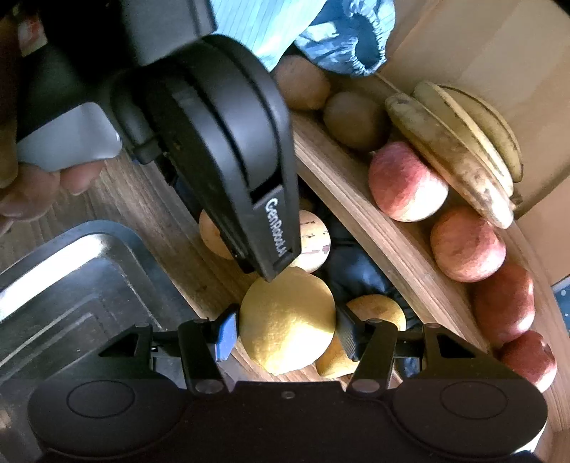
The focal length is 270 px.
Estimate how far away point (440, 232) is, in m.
0.189
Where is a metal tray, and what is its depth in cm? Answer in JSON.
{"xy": [60, 291], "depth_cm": 12.7}
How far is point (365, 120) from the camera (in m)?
0.203
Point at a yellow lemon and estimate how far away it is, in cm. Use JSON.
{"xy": [286, 324], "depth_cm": 12.0}
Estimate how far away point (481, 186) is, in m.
0.139
